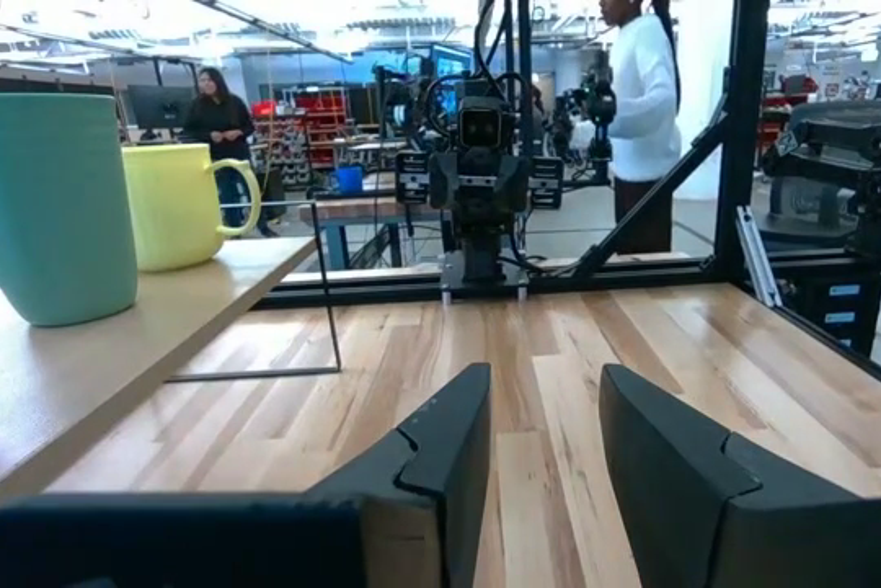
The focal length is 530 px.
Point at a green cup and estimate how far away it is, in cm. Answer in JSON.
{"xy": [57, 253], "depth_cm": 28.1}
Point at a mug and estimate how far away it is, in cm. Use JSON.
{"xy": [173, 201], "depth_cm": 38.6}
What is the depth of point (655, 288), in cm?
77.8
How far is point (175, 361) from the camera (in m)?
0.26
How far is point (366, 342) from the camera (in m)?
0.64
